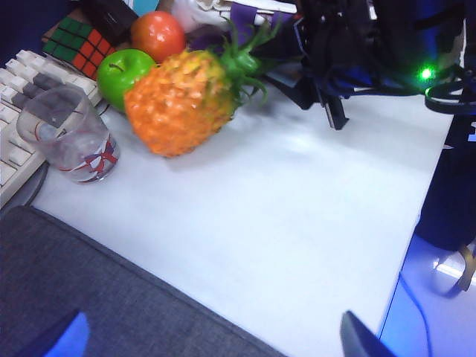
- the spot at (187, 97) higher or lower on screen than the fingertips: higher
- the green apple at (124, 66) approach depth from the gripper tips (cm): 36.8
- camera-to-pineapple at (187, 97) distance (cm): 34.5
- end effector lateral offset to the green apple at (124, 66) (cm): left: 14.2
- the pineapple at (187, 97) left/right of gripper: left
